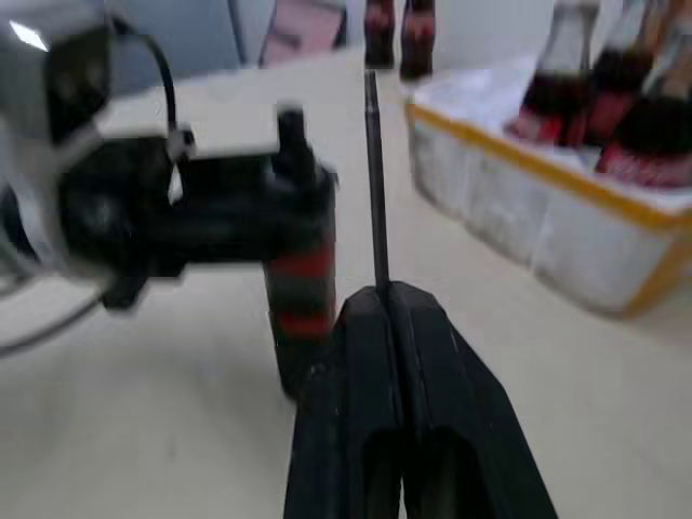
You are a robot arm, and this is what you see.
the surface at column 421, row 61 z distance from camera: 69 centimeters
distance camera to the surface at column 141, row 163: 17 centimeters
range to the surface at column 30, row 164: 15 centimeters
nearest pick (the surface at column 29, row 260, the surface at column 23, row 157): The surface at column 23, row 157
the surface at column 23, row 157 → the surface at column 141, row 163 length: 4 centimeters
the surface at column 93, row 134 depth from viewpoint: 17 centimeters
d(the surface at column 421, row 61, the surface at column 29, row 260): 66 centimeters
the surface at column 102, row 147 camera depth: 17 centimeters
